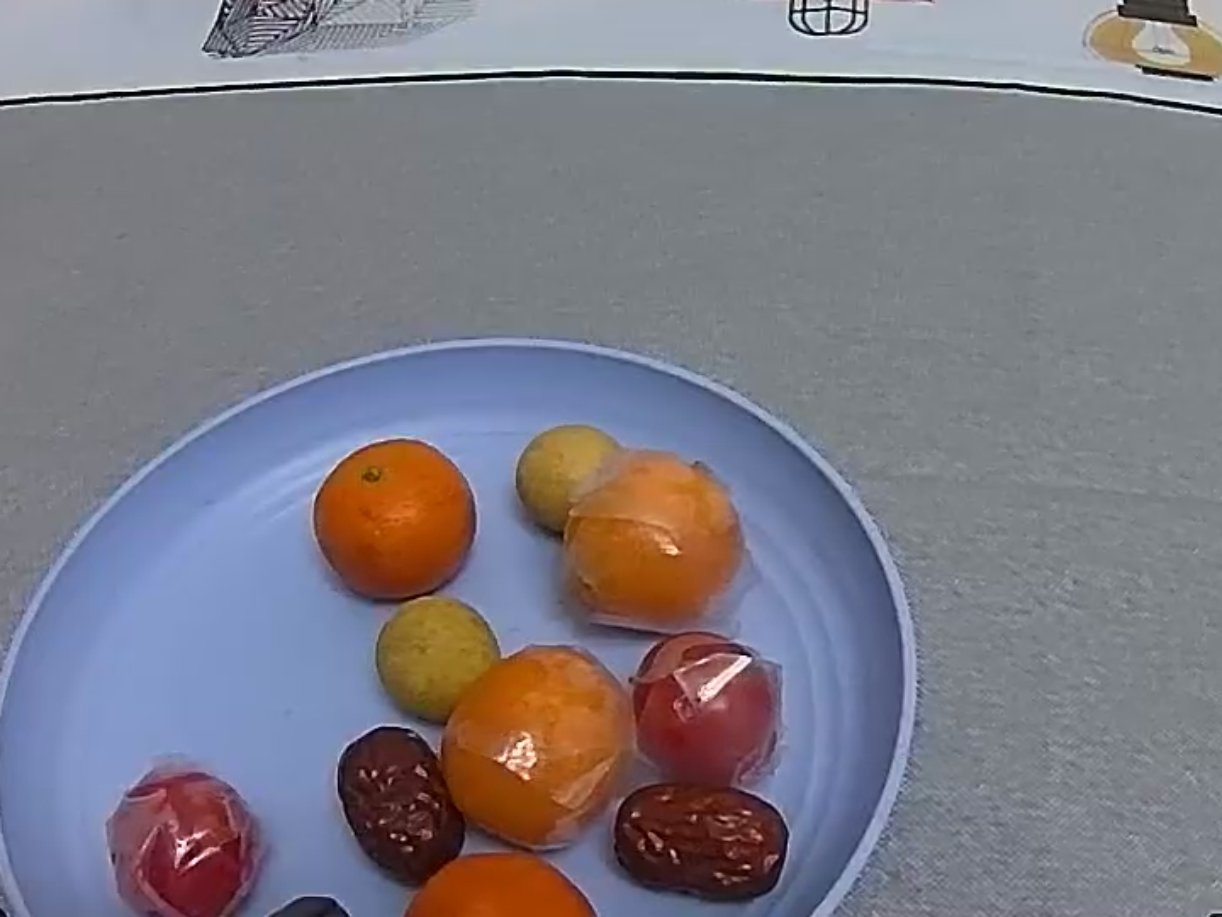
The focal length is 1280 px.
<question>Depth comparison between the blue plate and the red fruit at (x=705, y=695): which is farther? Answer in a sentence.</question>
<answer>It would be the blue plate.</answer>
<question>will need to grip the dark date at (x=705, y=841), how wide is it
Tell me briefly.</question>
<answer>Best guess: 2.0 cm.</answer>
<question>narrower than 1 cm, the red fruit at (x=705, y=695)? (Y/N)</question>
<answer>N</answer>
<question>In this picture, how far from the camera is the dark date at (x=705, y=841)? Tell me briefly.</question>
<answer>About 23.5 cm from the camera.</answer>
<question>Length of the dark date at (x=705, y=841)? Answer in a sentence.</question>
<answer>My estimate is 3.2 cm.</answer>
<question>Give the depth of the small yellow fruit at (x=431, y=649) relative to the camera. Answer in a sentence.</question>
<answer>It's roughly 26.1 cm from the lens.</answer>
